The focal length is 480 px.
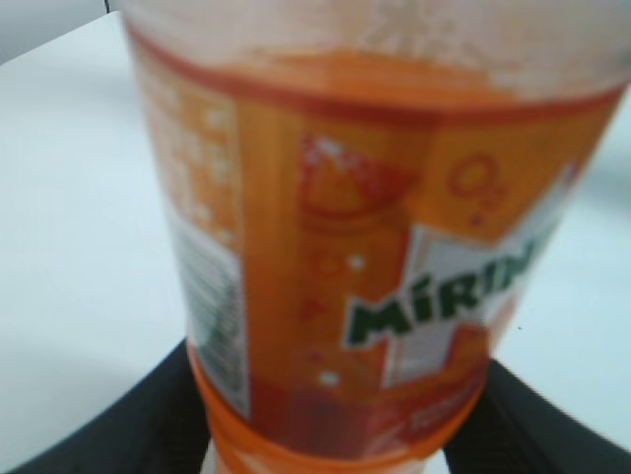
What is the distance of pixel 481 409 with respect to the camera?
8.9 centimetres

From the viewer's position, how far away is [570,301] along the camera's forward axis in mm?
240

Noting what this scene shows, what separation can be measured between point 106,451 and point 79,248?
197mm

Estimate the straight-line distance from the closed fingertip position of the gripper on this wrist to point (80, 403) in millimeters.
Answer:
115

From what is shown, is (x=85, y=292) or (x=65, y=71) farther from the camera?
(x=65, y=71)

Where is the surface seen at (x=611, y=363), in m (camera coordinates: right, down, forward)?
(0.129, 0.062, 0.213)

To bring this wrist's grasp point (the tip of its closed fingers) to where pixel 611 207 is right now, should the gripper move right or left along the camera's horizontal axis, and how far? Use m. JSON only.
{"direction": "right", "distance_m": 0.181}

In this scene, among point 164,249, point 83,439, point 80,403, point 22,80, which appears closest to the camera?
point 83,439

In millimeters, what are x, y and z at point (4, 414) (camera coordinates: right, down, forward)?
(-113, 70, 177)

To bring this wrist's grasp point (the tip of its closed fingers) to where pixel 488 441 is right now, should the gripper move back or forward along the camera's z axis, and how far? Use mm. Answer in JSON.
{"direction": "back", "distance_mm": 33}

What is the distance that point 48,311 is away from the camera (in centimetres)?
21.4

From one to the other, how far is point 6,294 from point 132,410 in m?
0.17

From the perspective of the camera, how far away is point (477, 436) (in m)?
0.09

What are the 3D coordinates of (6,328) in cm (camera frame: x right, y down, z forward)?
(-13.0, 4.5, 20.6)

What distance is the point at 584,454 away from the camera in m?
0.07

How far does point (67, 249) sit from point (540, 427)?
233 mm

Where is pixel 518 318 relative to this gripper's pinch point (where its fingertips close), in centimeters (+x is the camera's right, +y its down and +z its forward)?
(9.3, 1.1, 11.0)

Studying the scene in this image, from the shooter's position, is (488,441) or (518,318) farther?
(518,318)

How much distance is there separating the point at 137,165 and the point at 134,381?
0.16 meters

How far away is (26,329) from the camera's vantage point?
0.676 feet

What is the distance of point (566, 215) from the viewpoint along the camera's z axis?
0.969 feet

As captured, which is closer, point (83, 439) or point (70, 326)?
point (83, 439)

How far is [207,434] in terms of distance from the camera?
10.7 cm

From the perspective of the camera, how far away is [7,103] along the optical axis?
355 mm

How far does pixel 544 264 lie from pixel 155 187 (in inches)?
8.90

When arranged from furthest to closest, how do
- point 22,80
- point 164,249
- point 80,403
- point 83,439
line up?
point 22,80 > point 164,249 > point 80,403 > point 83,439
